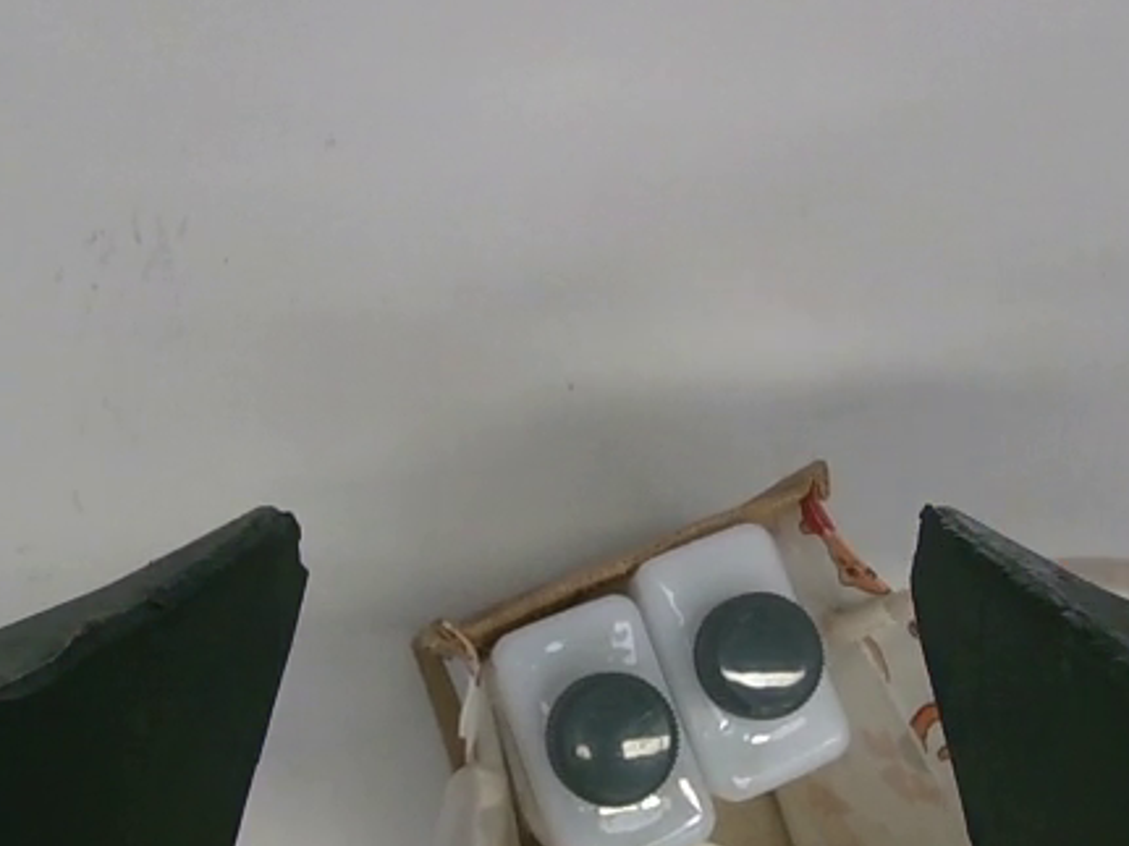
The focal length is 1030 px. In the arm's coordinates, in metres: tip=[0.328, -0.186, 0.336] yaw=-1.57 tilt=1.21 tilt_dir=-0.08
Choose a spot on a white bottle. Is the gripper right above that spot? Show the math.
White bottle: pixel (740, 648)
Going straight down, the gripper lands at: (497, 635)
Offset right in the image ≈ 0.066 m
Offset up in the image ≈ -0.004 m
Image right, in the arm's axes = (cos(yaw), sin(yaw)) = (cos(-1.57), sin(-1.57)) = (0.001, -1.000)
Image up, in the arm's axes = (-sin(yaw), cos(yaw)) = (1.000, 0.001)
Move = offset right · image right + offset up · image up = 0.066 · (0.001, -1.000) + (-0.004) · (1.000, 0.001) = (-0.004, -0.066) m
Target = tip + move = (0.328, -0.186) + (-0.004, -0.066) = (0.324, -0.252) m
Distance to move = √((-0.004)² + (-0.066)²) = 0.066 m
Lined up (within 0.02 m)? 0.066 ≥ 0.02, so no
